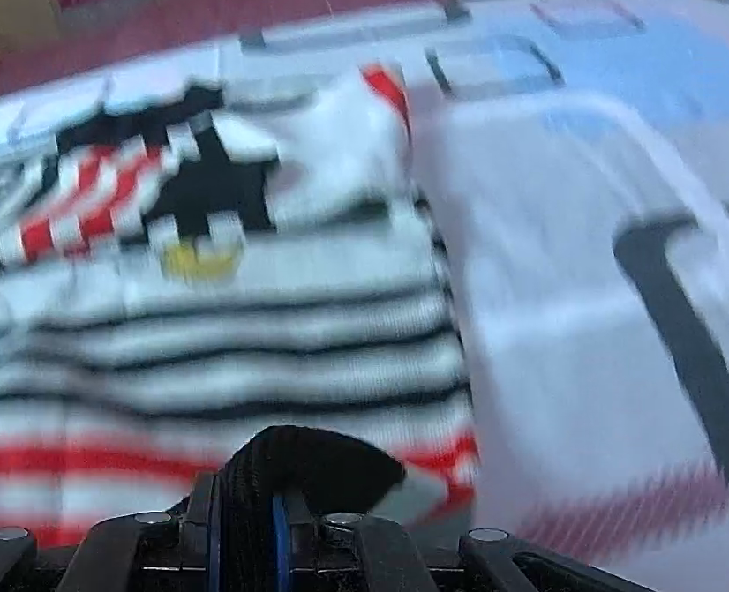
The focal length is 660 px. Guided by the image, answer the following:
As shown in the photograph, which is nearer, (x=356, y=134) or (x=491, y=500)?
(x=491, y=500)

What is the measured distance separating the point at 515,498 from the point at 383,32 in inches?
21.87

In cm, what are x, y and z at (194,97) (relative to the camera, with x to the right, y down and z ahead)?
(-14.6, -17.8, 55.4)

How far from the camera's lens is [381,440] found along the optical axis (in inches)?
10.10

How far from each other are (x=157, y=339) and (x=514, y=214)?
211mm

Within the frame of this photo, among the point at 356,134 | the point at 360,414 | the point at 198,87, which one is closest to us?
the point at 360,414

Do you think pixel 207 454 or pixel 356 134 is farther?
pixel 356 134

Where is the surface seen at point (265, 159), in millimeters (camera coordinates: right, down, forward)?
(-66, -93, 439)

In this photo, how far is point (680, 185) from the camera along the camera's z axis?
1.262ft

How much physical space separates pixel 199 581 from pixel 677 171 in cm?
40.9

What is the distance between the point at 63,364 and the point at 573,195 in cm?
30.4

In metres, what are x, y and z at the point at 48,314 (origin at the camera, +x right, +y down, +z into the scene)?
(-0.178, 0.009, 0.344)

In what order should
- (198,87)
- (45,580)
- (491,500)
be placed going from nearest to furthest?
1. (45,580)
2. (491,500)
3. (198,87)

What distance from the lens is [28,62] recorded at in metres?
1.90

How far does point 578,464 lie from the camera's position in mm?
242

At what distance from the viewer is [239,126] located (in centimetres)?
48.3

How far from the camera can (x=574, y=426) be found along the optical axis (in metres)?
0.26

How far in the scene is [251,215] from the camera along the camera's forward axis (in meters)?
0.39

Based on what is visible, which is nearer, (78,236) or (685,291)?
(685,291)

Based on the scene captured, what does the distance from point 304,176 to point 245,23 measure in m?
1.33

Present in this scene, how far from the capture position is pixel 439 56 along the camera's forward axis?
0.59 metres

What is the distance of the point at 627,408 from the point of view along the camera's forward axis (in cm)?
25.9

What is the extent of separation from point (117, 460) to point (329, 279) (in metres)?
0.14
